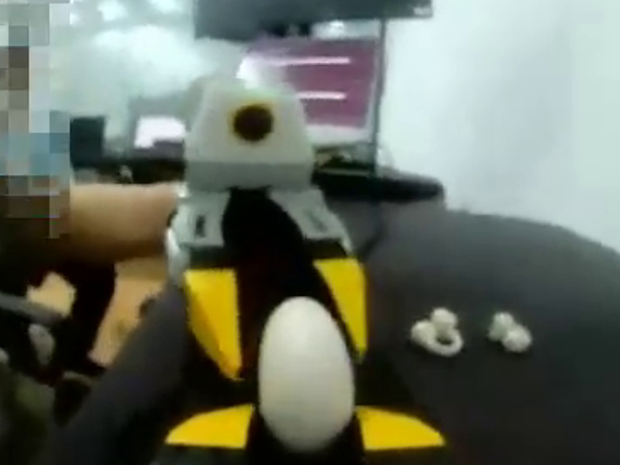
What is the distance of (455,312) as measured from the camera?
240 millimetres

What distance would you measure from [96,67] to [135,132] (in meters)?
0.71

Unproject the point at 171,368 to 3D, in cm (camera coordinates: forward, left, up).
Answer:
(15.6, 6.6, -6.5)

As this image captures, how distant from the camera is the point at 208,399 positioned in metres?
0.14

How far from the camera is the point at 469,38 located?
1.05m

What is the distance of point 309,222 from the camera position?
0.20 m

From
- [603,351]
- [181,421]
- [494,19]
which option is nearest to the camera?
[181,421]

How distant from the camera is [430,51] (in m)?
1.37

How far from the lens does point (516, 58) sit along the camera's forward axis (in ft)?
2.67

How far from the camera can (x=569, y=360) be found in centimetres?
17.5

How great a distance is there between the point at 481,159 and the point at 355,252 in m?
0.89

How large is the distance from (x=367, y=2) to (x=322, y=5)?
0.356 ft

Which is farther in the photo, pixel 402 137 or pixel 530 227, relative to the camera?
pixel 402 137

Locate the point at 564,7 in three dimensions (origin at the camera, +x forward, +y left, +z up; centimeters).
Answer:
(57.9, -61.1, 54.7)

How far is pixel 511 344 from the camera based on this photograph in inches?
7.39

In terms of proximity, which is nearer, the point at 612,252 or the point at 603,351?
the point at 603,351

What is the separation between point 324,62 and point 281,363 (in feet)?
2.53

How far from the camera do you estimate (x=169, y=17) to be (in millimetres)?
2252

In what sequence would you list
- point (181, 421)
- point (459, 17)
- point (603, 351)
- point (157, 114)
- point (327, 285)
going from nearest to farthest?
point (181, 421) < point (327, 285) < point (603, 351) < point (459, 17) < point (157, 114)

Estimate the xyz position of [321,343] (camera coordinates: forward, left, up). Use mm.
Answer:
(101, -3, -32)

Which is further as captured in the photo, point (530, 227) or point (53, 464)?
point (530, 227)

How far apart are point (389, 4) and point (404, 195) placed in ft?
2.61

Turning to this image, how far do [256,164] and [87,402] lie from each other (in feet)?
0.51
